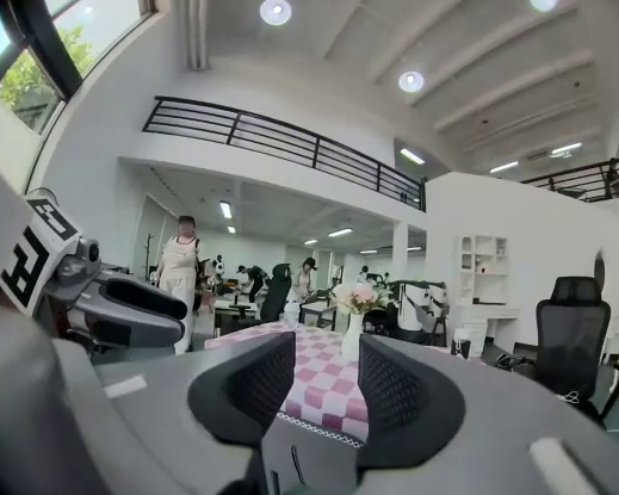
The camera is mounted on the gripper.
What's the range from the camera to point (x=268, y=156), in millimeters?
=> I'd estimate 2642 mm.
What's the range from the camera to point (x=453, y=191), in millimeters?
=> I'd estimate 3073 mm.
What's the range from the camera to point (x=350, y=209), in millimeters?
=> I'd estimate 3227 mm.
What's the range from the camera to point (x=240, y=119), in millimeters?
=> I'd estimate 2758 mm.
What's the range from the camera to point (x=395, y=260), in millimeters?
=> I'd estimate 3550 mm.
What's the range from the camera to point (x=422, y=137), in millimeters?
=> I'd estimate 4085 mm.
